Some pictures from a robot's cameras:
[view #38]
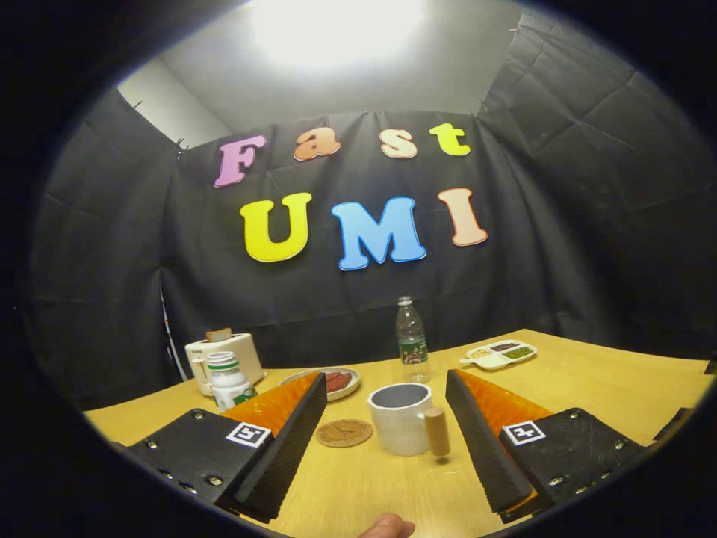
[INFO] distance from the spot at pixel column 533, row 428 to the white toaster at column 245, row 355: 65.1 cm
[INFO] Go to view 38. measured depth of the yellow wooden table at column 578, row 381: 24.1 cm
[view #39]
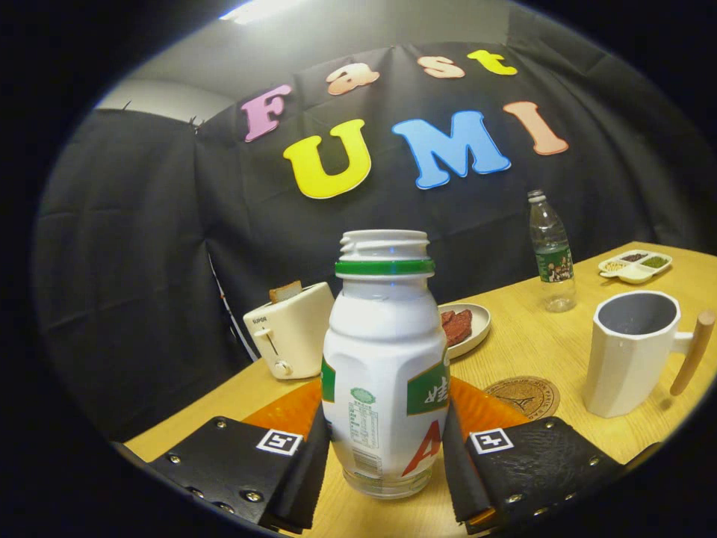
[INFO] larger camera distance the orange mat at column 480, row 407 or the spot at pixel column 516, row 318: The spot at pixel column 516, row 318
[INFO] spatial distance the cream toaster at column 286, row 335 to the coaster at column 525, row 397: 33.4 cm
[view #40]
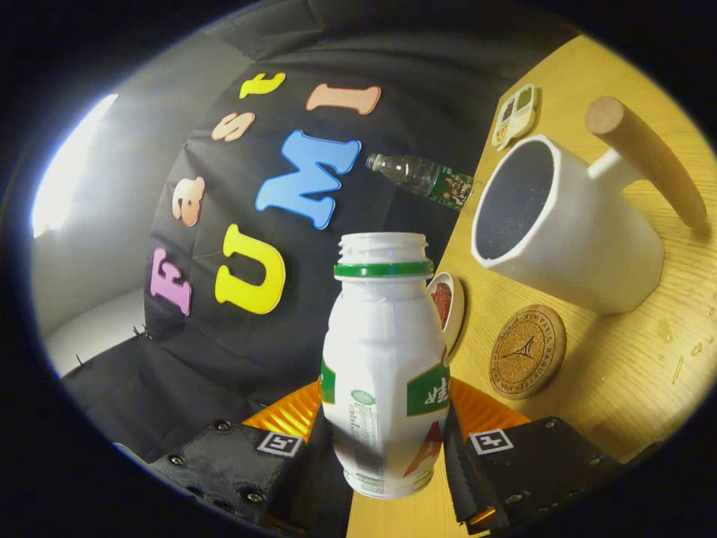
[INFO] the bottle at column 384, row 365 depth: 7.7 cm
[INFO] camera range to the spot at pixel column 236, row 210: 79.1 cm
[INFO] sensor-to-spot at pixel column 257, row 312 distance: 80.7 cm
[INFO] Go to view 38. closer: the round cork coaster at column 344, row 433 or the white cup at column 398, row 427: The white cup
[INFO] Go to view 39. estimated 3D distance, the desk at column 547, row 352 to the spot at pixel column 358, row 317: 26.7 cm
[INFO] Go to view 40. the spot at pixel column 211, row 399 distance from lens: 70.8 cm
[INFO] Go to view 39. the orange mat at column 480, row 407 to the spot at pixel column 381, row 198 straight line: 72.1 cm
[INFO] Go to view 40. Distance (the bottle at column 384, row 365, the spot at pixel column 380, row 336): 1.2 cm
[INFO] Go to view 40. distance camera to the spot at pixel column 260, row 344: 80.2 cm
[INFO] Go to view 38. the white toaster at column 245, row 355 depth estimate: 56.0 cm
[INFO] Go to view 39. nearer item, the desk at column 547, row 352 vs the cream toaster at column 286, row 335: The desk
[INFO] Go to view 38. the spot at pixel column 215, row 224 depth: 92.0 cm
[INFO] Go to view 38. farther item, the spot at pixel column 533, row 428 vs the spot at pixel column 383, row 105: The spot at pixel column 383, row 105
